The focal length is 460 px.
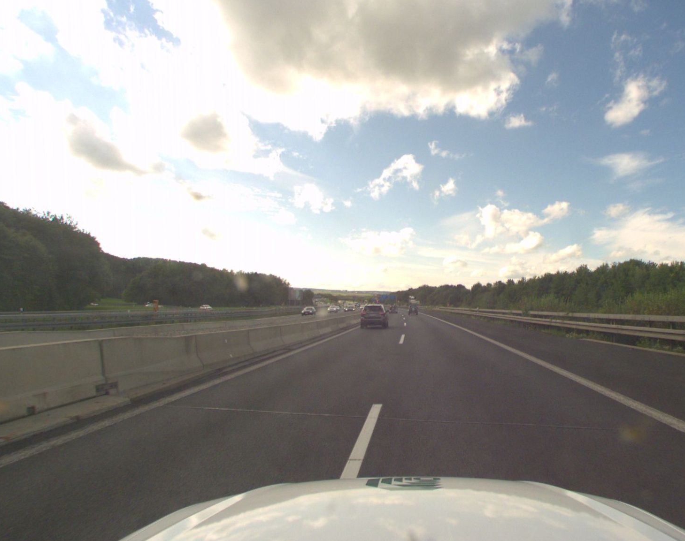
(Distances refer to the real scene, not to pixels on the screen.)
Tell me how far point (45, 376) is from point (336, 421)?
13.9 feet

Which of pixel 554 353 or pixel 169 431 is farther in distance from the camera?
pixel 554 353

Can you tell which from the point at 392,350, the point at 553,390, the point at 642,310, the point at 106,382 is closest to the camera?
the point at 553,390

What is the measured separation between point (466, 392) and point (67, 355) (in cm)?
635

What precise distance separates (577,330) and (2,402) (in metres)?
19.9

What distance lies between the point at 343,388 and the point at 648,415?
5031 mm

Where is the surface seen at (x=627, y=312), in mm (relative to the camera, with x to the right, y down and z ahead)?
(11234, 1624, 16555)

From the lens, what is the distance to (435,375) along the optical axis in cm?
983

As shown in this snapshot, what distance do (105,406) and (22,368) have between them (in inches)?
47.1

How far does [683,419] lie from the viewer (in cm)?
520

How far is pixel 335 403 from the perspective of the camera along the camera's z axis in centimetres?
714

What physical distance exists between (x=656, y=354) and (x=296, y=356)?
10.8 metres

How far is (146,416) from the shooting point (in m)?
6.91

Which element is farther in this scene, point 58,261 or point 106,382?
point 58,261

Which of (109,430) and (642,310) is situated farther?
(642,310)

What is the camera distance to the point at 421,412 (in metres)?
6.32

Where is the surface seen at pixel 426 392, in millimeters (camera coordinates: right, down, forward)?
(1523, 2145, 7792)

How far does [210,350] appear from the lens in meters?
12.3

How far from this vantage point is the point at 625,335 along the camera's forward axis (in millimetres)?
16106

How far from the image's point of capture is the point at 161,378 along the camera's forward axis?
381 inches

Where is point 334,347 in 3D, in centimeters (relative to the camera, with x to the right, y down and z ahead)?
(-19, 296, 1752)

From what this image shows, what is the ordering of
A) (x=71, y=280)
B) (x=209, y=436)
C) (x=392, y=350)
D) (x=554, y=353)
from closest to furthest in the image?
1. (x=209, y=436)
2. (x=554, y=353)
3. (x=392, y=350)
4. (x=71, y=280)

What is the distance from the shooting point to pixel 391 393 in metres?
7.84
